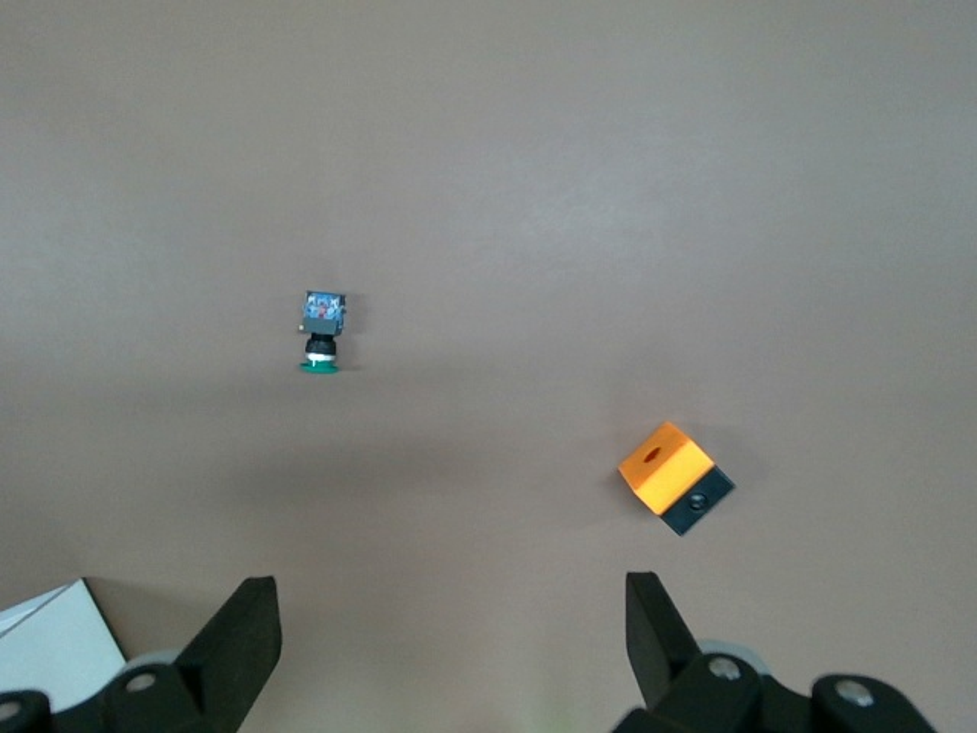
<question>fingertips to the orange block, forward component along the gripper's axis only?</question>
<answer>about 372 mm</answer>
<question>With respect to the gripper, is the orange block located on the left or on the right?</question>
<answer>right</answer>
